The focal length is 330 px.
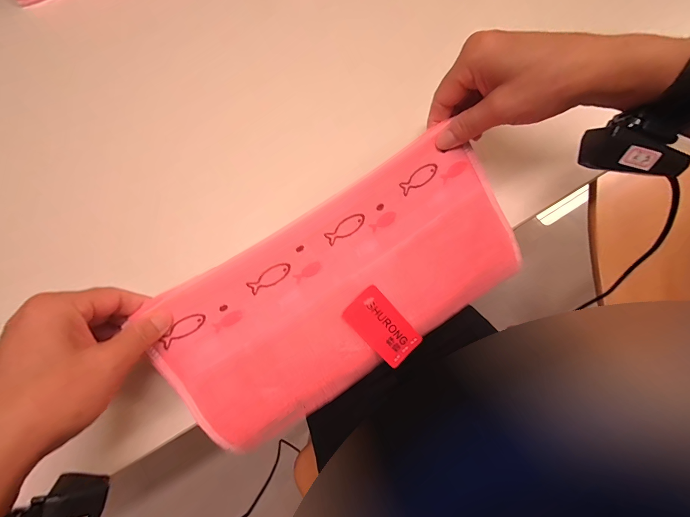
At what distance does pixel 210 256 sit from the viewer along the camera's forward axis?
716 millimetres

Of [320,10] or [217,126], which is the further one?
[217,126]

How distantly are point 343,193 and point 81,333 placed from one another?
0.725ft

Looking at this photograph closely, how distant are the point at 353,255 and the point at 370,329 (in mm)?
69

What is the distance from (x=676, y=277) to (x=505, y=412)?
0.515 metres

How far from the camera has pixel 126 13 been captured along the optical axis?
2.021 ft

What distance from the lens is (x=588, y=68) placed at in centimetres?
21.8

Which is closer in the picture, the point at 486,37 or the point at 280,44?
the point at 486,37

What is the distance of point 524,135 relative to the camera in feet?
1.097

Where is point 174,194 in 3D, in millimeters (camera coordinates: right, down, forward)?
(-363, -136, 691)

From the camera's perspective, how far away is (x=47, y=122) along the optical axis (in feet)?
1.876

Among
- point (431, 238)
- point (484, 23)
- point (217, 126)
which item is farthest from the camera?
point (484, 23)

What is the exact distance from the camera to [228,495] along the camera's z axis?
0.519 meters

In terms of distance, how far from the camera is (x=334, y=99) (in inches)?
29.09

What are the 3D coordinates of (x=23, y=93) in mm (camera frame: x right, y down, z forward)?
(-551, -284, 558)

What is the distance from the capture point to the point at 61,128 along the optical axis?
1.906 feet

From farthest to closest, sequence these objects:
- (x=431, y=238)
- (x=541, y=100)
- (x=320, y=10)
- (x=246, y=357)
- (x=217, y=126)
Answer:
1. (x=217, y=126)
2. (x=320, y=10)
3. (x=431, y=238)
4. (x=246, y=357)
5. (x=541, y=100)

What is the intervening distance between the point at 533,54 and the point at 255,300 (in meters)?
0.282

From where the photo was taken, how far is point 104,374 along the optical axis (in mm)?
213

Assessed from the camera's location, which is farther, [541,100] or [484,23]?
[484,23]

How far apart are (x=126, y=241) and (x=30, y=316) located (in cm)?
48.1

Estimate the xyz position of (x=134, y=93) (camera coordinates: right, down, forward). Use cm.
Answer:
(-41.7, -32.7, 64.5)
